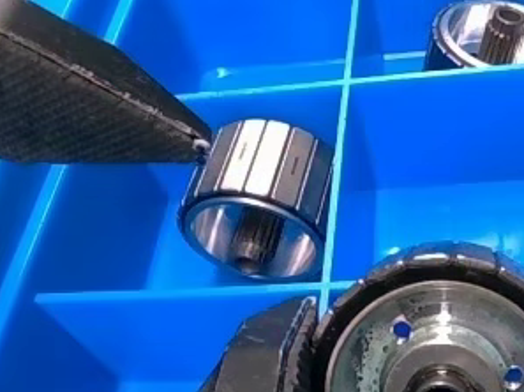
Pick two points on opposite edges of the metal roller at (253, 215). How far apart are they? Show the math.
Real size ≈ 3.5 cm
Endpoints: (242, 275), (273, 121)
Size in the image = √((273 - 242)² + (275 - 121)²) = 157 px
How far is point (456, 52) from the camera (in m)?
0.156
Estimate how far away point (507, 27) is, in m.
0.157
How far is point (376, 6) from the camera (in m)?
0.179
